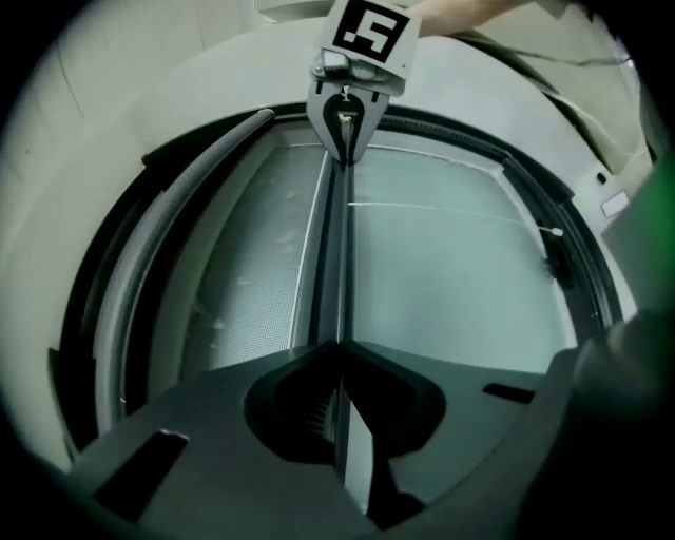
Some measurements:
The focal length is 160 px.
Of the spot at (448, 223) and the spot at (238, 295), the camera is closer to the spot at (238, 295).
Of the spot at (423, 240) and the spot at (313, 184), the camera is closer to the spot at (423, 240).
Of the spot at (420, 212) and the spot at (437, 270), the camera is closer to the spot at (437, 270).
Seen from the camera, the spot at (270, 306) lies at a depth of 17.7cm.
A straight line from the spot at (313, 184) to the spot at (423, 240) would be 21.6cm long.
